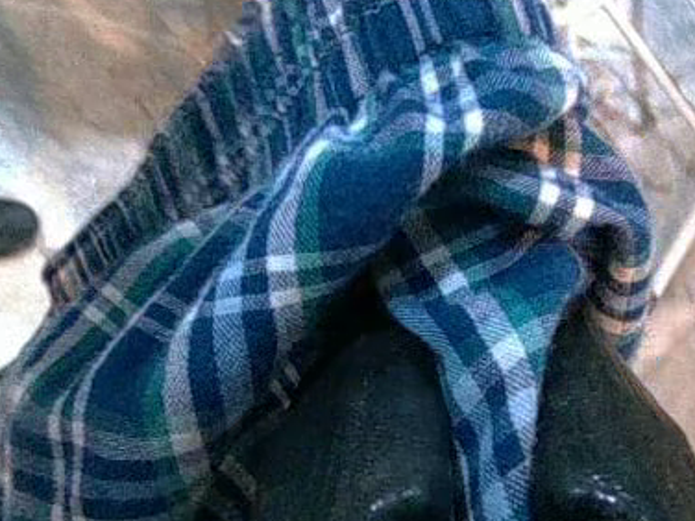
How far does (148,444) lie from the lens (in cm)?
7.6

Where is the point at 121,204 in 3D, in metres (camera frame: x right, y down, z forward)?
(-0.044, -0.011, 0.150)

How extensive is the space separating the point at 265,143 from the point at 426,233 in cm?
4.2

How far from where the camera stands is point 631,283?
8.2cm

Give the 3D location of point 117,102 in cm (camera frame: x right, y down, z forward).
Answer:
(-28.6, -19.7, 95.1)

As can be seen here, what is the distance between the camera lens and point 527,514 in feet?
0.200

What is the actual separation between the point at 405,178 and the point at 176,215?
7.3 centimetres

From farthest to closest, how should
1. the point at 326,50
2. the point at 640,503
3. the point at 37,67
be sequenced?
the point at 37,67 > the point at 326,50 > the point at 640,503

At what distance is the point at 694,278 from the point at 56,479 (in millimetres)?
1231

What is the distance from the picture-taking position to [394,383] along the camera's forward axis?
0.067m

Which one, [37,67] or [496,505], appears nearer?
[496,505]

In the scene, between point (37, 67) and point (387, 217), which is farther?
point (37, 67)

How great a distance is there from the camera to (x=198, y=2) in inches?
40.98

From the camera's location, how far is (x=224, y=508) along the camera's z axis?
0.285 ft

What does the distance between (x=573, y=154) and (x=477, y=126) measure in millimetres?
14

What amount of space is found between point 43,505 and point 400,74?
0.062m

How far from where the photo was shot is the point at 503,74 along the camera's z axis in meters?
0.077

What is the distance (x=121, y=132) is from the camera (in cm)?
94.0

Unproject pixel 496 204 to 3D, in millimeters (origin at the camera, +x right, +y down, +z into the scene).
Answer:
(15, -6, 74)

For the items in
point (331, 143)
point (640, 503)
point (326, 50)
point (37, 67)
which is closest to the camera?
point (640, 503)

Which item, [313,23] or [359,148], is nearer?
[359,148]

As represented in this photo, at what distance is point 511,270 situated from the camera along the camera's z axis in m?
0.073

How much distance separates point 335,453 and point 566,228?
3.3 centimetres
